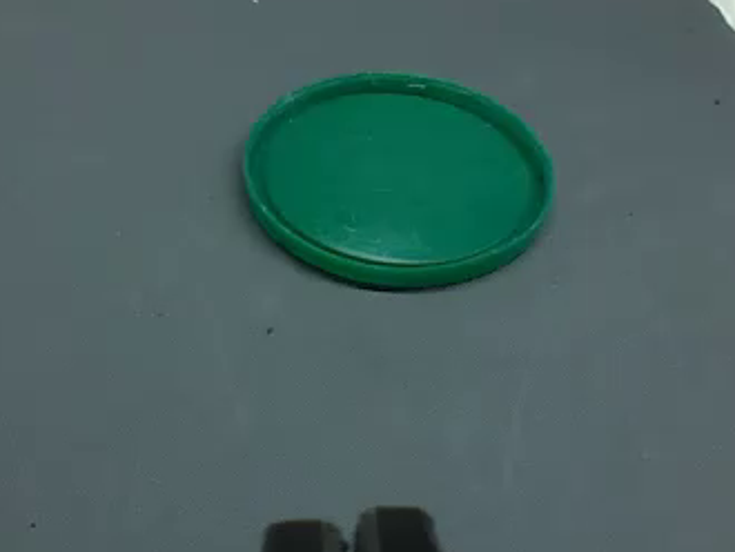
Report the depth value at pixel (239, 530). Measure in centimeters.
Approx. 30.0 cm

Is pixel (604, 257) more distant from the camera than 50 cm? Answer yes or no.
No

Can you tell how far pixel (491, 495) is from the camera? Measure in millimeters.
Approx. 312 mm

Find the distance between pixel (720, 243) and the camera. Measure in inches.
Approx. 15.1 in

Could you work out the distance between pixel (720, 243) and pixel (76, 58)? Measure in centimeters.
Approx. 20.2 cm

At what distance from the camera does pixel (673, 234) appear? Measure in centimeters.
Approx. 38.4 cm

